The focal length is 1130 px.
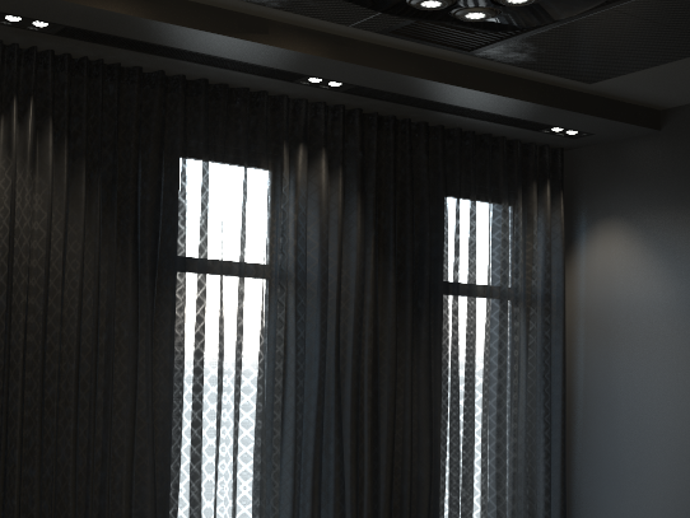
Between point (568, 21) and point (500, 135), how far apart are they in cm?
223

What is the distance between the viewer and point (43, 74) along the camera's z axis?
6.52 metres

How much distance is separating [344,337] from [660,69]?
106 inches

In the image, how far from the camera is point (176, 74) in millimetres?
7155

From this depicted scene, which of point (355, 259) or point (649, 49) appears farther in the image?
point (355, 259)

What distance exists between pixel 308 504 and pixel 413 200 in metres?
2.26

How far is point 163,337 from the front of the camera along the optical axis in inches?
272

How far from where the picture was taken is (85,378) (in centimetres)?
651

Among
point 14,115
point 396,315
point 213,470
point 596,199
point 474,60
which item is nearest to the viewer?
point 14,115

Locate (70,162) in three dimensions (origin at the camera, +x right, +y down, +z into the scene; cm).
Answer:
(-162, -57, 663)

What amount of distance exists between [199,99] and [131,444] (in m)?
2.18

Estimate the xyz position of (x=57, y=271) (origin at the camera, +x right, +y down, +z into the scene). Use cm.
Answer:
(-166, 7, 643)

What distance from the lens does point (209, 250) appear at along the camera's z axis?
23.3 ft

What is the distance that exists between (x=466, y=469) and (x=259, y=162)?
8.90 ft

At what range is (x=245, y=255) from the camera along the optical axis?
7167 millimetres

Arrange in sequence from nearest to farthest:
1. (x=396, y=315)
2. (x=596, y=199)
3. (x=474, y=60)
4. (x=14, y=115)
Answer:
(x=14, y=115) → (x=474, y=60) → (x=396, y=315) → (x=596, y=199)

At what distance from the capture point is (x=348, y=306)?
767 cm

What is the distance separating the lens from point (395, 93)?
7571 millimetres

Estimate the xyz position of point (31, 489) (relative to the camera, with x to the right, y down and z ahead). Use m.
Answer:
(-1.77, 1.30, 6.21)

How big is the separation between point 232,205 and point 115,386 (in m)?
1.40

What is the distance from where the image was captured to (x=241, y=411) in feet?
23.6

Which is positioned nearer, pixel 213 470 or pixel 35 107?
pixel 35 107

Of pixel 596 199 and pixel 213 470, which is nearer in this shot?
pixel 213 470
